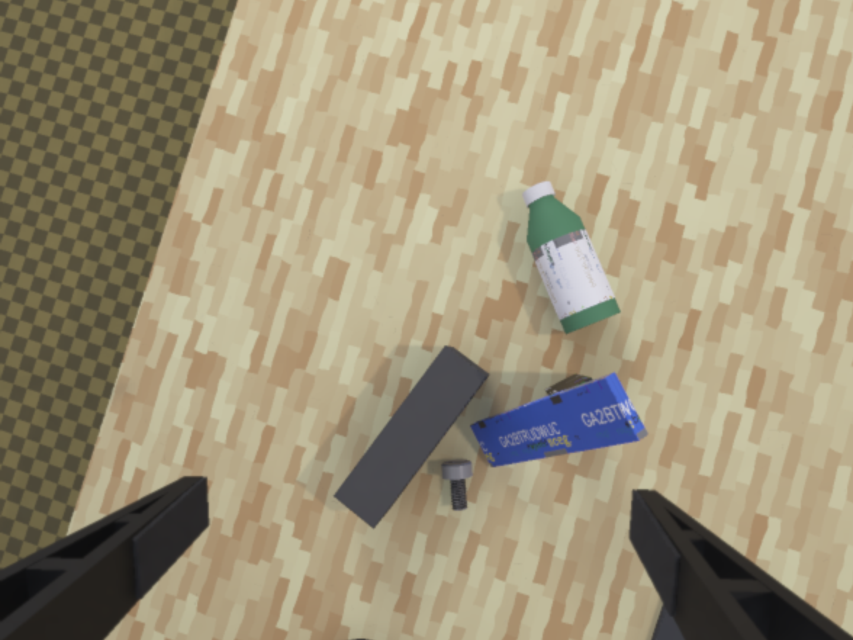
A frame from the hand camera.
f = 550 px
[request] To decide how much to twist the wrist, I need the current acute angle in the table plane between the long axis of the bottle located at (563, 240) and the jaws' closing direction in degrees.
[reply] 67 degrees
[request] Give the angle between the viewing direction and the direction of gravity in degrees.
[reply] 10 degrees
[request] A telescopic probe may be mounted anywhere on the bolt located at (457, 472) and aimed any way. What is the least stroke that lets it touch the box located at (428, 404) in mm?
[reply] 14 millimetres
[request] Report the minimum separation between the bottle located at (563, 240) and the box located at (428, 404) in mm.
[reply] 84 millimetres
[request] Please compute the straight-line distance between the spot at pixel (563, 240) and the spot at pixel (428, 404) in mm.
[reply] 193 millimetres
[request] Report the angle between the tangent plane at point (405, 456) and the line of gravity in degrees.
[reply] 90 degrees
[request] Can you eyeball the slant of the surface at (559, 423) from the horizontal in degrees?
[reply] 57 degrees
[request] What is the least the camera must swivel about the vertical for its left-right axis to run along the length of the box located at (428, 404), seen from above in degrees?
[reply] 53 degrees
